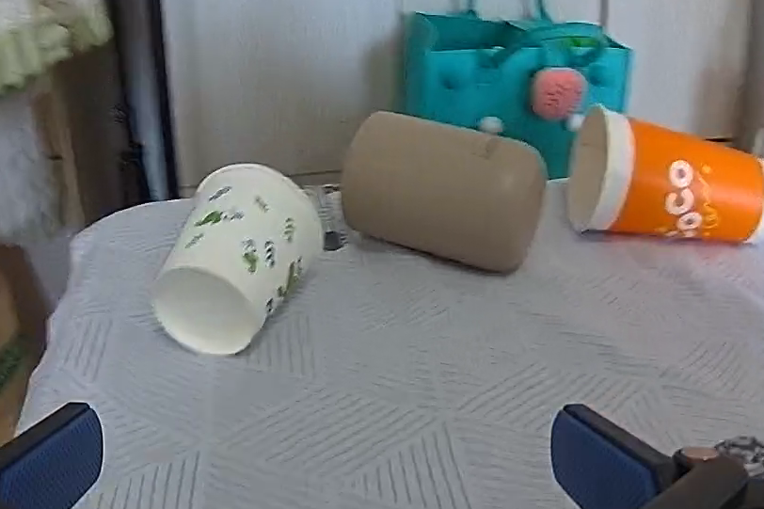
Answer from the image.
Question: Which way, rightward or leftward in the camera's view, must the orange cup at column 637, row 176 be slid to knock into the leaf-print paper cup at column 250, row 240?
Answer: leftward

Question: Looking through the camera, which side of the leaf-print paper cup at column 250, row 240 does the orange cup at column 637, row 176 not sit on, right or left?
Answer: left

